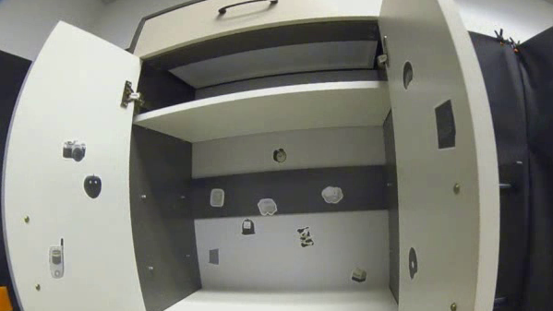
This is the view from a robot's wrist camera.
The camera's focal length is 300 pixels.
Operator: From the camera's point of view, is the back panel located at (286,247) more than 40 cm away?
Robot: yep
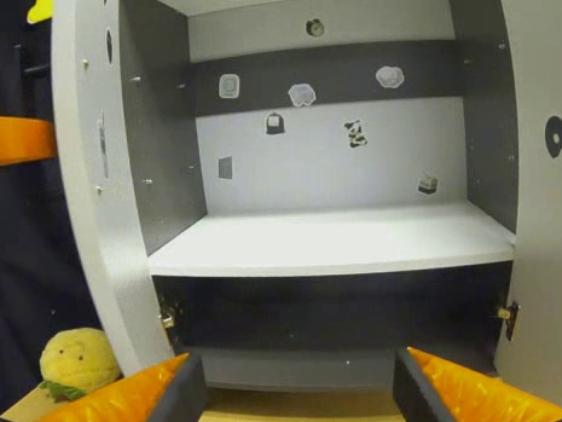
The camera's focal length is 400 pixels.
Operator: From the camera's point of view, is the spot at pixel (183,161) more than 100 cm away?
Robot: nope
